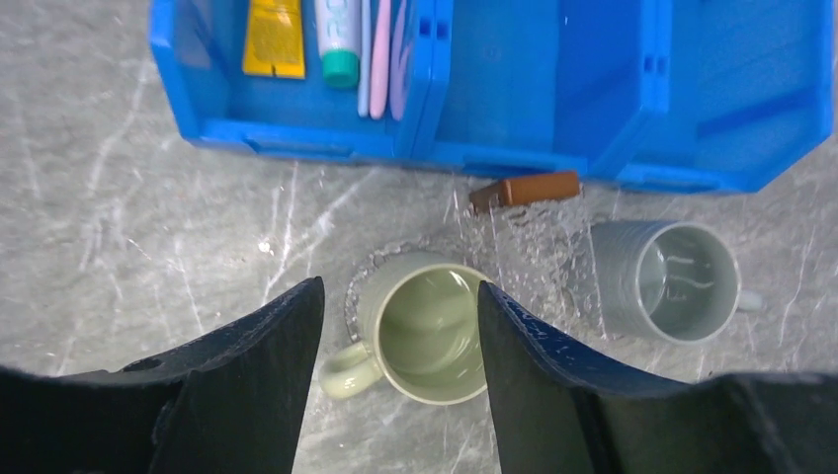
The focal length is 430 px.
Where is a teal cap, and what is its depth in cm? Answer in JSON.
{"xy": [341, 73], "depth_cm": 31.8}
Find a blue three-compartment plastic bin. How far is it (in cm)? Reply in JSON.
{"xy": [655, 94], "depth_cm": 28.1}
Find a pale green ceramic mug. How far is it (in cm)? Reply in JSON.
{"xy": [417, 350], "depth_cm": 35.5}
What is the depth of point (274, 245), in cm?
33.7
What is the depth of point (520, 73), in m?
0.381
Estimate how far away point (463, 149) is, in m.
0.313
